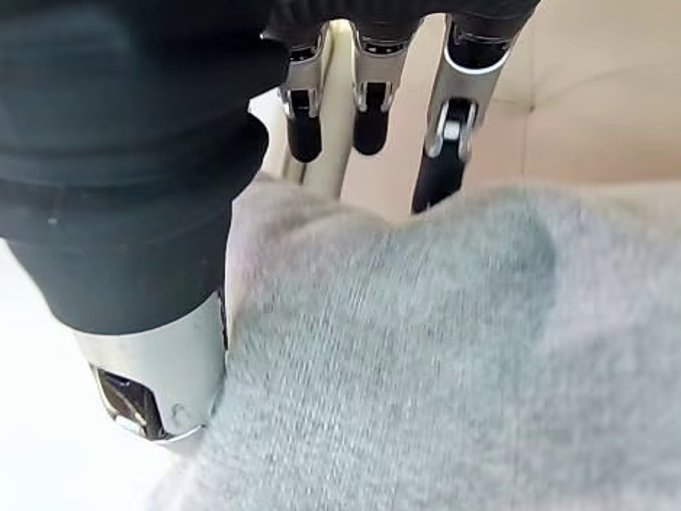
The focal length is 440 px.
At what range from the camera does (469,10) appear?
0.211 feet

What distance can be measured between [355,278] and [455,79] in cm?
8.1

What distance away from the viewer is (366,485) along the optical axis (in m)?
0.076

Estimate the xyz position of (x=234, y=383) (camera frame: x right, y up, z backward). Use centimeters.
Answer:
(-2.0, -2.4, -8.1)

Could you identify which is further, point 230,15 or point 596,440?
point 596,440

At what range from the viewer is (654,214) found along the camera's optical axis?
0.315 feet

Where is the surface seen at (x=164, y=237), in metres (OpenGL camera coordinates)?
(-0.025, 0.003, -0.059)

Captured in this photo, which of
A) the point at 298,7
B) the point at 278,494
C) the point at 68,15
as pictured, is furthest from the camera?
the point at 278,494

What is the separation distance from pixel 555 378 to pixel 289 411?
0.160 ft

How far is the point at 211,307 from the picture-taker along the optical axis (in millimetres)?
71

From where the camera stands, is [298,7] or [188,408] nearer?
[298,7]

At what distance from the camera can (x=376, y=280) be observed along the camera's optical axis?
0.085 meters

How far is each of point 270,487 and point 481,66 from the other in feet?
0.411

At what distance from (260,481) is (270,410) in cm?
1.2

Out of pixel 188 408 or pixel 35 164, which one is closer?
pixel 35 164

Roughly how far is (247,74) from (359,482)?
0.067 metres

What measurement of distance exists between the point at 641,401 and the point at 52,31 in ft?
0.334

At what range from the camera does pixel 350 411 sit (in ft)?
0.260

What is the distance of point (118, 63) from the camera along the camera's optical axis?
0.128 ft

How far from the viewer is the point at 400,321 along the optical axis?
8.4 cm

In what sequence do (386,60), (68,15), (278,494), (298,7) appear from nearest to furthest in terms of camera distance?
(68,15), (298,7), (278,494), (386,60)

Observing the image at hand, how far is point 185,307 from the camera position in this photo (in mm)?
67

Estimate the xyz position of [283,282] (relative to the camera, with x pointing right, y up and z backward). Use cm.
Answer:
(-1.1, -0.5, -8.6)
